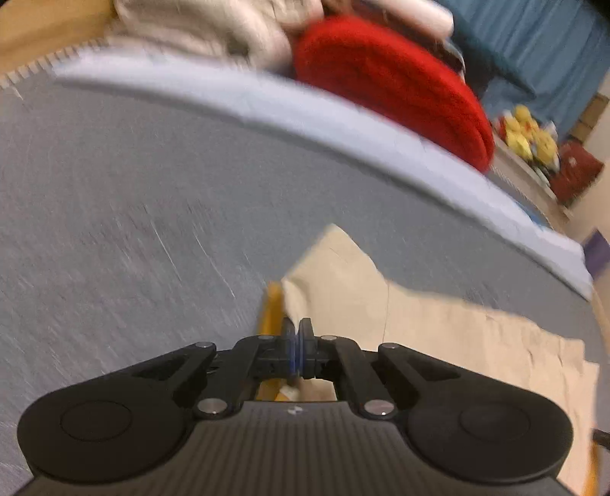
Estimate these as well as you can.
> In three-dimensional space, how far apart are the spot at (300, 173) and the spot at (161, 107) (cm)? Digits only.
28.2
> Which is at a greater distance from the camera, the spot at (300, 173) or the spot at (98, 145)?
spot at (300, 173)
> Looking at this photo, would you say the spot at (455, 234) is nearer to the camera than the spot at (462, 173)? Return a boolean.
true
> Which is closer to where the photo was taken from, the spot at (161, 107) or the spot at (257, 240)?
spot at (257, 240)
> Is the spot at (224, 237) out past 70 cm from the camera? Return a boolean.
false
